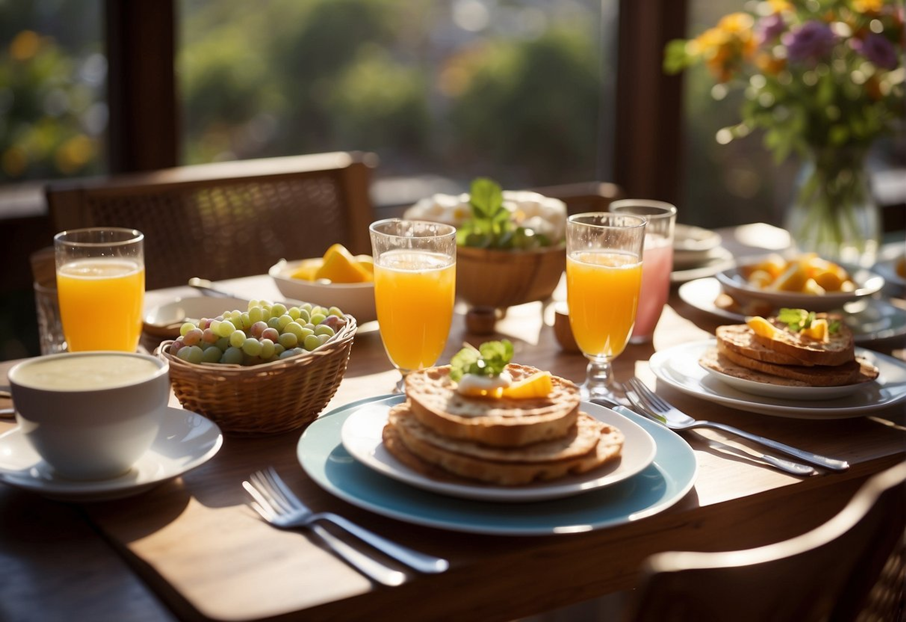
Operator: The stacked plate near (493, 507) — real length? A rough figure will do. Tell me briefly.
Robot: About 26 cm, I think.
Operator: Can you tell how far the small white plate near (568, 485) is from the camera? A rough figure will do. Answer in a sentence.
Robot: I'd say 96 cm.
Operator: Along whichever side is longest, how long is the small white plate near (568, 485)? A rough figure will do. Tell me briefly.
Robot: close to 21 cm
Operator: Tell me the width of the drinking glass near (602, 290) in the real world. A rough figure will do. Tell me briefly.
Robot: Roughly 6 cm.
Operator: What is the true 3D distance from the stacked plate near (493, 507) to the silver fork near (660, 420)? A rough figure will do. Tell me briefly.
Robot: About 22 cm, straight-line.
